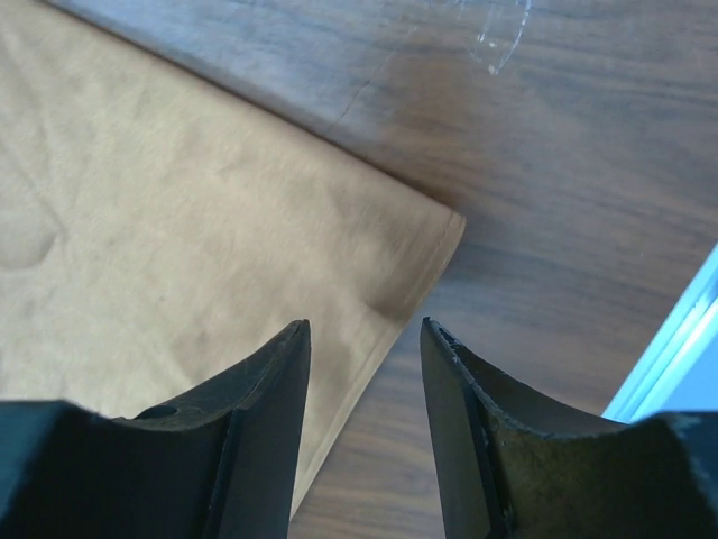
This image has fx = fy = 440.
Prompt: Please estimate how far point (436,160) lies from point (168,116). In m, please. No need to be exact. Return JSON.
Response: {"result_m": 0.10}

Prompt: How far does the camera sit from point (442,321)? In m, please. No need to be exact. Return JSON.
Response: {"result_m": 0.19}

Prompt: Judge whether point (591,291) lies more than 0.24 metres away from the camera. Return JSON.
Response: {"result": false}

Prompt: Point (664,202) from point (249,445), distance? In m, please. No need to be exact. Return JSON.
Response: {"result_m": 0.16}

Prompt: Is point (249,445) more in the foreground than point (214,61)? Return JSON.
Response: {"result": true}

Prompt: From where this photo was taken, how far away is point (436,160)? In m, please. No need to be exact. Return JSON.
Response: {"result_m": 0.16}

